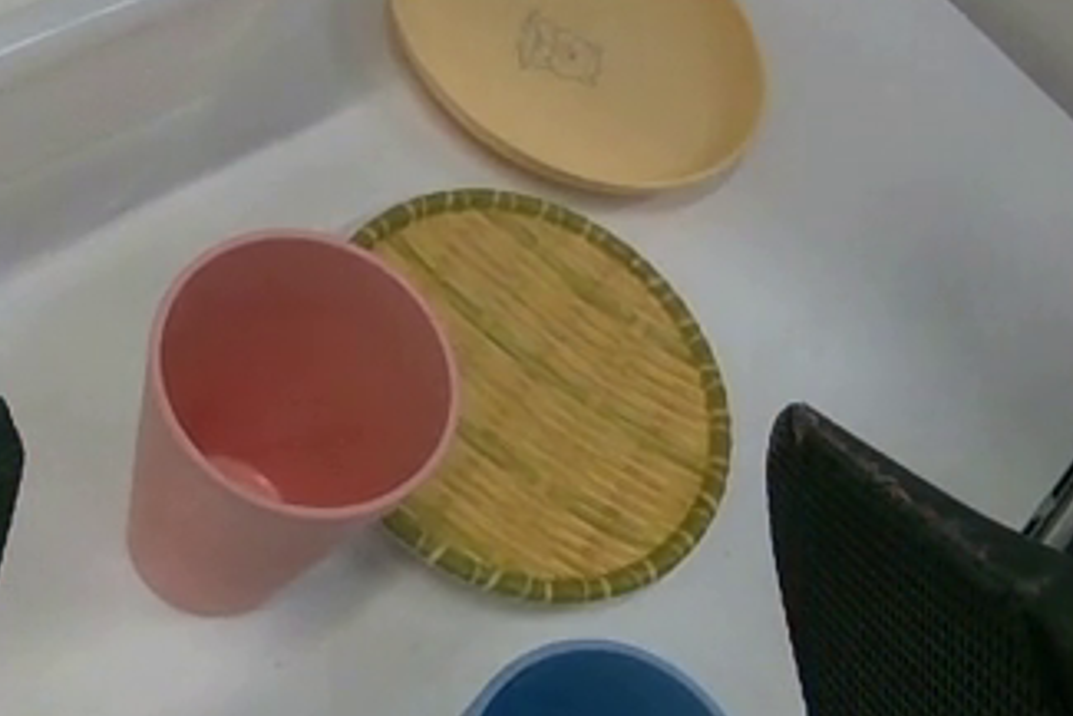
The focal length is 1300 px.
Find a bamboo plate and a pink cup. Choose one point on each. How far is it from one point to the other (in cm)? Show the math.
Bamboo plate: at (579, 483), depth ≈ 50.2 cm
Pink cup: at (298, 390), depth ≈ 41.7 cm
Offset in the image plane ≈ 10.8 cm
Depth offset = 50.2 − 41.7 = 8.5 cm
Total distance = √(offset in the image plane² + depth offset²) = √(10.8² + 8.5²) = 13.7 cm
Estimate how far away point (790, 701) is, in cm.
49.3
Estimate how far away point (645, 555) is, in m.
0.486
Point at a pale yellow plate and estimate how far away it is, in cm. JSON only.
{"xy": [556, 18], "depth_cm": 64.8}
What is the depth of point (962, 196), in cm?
69.2
